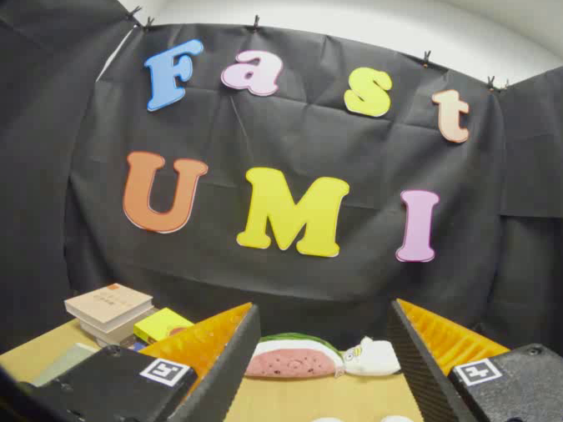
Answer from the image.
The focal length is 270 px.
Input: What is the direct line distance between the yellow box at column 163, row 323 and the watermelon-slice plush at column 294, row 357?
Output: approx. 366 millimeters
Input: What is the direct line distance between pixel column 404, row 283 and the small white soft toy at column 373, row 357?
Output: approx. 383 millimeters
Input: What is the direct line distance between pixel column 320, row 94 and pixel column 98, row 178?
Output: approx. 963 millimeters
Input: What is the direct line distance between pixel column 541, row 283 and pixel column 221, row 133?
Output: approx. 1333 millimeters
